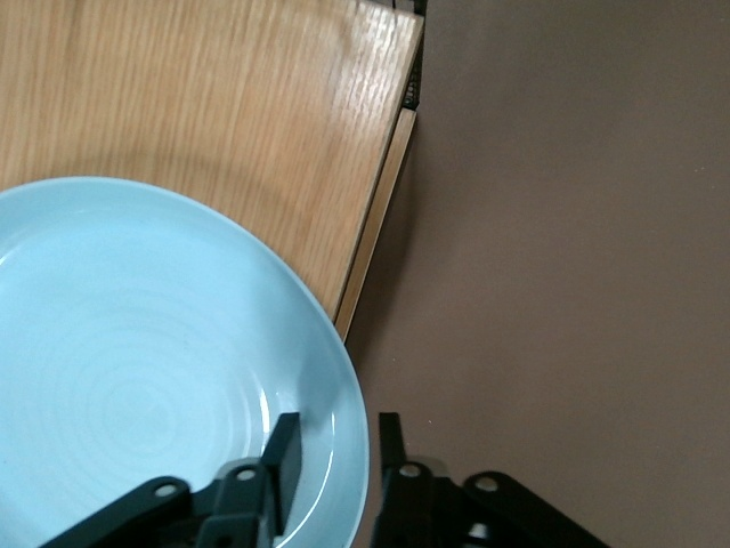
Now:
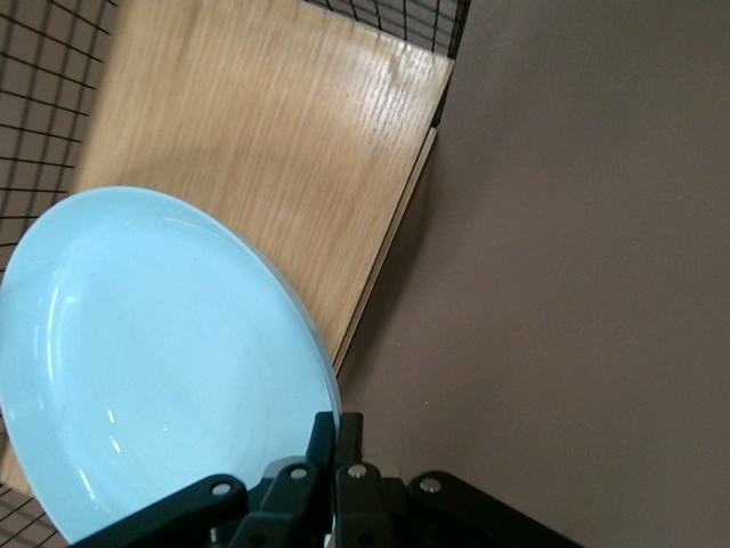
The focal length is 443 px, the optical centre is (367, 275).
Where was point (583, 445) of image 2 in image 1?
[608, 453]
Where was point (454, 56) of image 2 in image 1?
[423, 12]
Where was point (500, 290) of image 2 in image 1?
[502, 289]
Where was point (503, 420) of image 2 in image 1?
[517, 432]
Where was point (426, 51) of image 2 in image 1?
[385, 9]
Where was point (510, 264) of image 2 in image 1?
[511, 258]
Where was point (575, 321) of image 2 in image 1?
[589, 316]
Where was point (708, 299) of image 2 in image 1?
out of view
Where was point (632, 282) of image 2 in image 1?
[651, 268]
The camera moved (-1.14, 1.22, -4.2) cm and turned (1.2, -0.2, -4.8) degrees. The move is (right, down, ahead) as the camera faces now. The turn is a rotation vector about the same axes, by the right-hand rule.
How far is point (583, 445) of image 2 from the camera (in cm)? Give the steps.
In image 1: (608, 453)
Lens distortion: small
Corrected for the turn = (608, 453) rotated by (-1.2, 0.2, 4.8) degrees = (596, 484)
Parallax in y = 484 - 445 = 39 px
Pixels from centre = 484 - 275 = 209 px
Depth = (focal length * move down - pixels from centre * move ahead) / parallax = (443 * 1.22 - 209 * (-4.2)) / 39 = (540.46 - (-877.8)) / 39 = 1418.26 / 39 = 36.4 cm
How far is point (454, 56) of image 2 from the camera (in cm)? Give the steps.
In image 1: (423, 12)
Lens distortion: small
Corrected for the turn = (423, 12) rotated by (-1.2, 0.2, 4.8) degrees = (445, 30)
Parallax in y = 30 - 56 = -26 px
Pixels from centre = 30 - 275 = -245 px
Depth = (focal length * move down - pixels from centre * move ahead) / parallax = (443 * 1.22 - (-245) * (-4.2)) / (-26) = (540.46 - 1029) / (-26) = -488.54 / (-26) = 18.8 cm
